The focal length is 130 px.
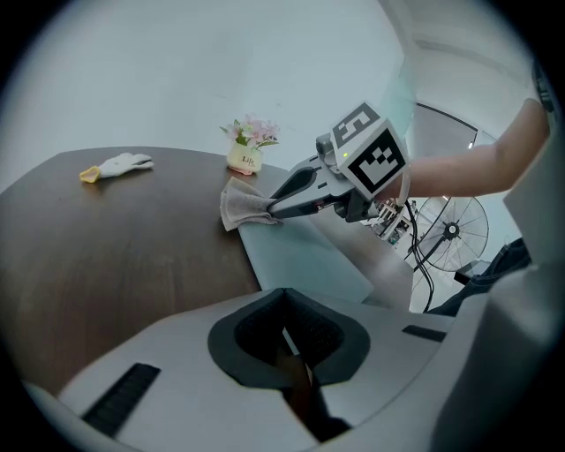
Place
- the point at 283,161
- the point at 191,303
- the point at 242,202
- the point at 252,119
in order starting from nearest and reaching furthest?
the point at 191,303 < the point at 242,202 < the point at 252,119 < the point at 283,161

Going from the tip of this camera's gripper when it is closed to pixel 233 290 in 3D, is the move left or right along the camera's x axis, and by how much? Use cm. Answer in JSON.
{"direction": "left", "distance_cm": 5.7}

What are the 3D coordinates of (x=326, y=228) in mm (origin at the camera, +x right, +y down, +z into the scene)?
(104, 8, 314)

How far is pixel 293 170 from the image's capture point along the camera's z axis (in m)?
0.213

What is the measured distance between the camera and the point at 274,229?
20.6 centimetres

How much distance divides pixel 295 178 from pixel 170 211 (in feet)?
0.660

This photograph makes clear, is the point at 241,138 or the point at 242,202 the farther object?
the point at 241,138

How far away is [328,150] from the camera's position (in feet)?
0.501

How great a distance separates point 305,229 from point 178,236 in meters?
0.202

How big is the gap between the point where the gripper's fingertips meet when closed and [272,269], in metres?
0.042

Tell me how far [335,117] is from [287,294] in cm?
107.5

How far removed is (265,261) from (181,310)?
0.096 m

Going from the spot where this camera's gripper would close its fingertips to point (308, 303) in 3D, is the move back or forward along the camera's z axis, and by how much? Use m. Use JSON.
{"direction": "back", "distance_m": 0.027}

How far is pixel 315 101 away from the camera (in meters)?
0.610

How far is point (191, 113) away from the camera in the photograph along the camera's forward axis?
1.269 ft

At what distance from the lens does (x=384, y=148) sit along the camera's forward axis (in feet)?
0.305

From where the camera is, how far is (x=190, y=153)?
0.434m

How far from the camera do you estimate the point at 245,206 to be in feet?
0.625

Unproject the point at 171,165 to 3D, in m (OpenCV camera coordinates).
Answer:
(-0.311, -0.166, 0.291)

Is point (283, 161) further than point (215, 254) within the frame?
Yes

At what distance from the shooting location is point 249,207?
193mm

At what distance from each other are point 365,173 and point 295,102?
0.759 m

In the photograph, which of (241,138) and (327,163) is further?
(241,138)

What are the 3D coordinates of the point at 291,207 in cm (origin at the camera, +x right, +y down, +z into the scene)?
(1.2, -2.4, 18.5)

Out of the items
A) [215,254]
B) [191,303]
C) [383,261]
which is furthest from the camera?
[383,261]

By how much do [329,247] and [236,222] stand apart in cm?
15.9

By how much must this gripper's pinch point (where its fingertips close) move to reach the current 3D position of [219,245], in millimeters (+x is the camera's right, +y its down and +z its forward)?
(-88, -27, 48)
